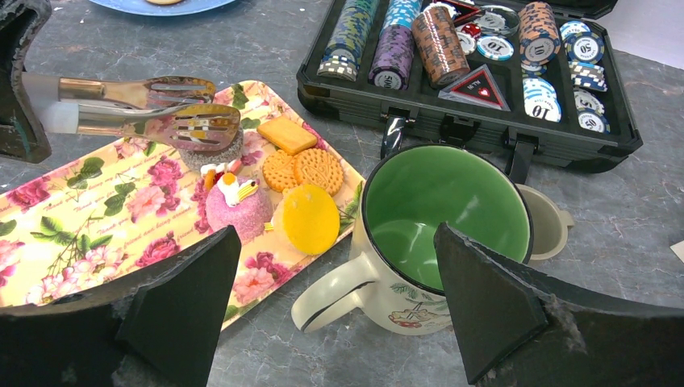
Query: Distance from the jaw tips to the yellow treat at pixel (288,136) along the approach axis in mm?
Result: About 176 mm
Query: Which is closest to the pincers, the pink cake or the floral tray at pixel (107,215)?
Result: The pink cake
Query: What distance is the green-lined mug from the robot's fingertips in mm?
Result: About 131 mm
Query: Does reaching the yellow treat at pixel (288,136) mean moving the hand left or right?
Result: Left
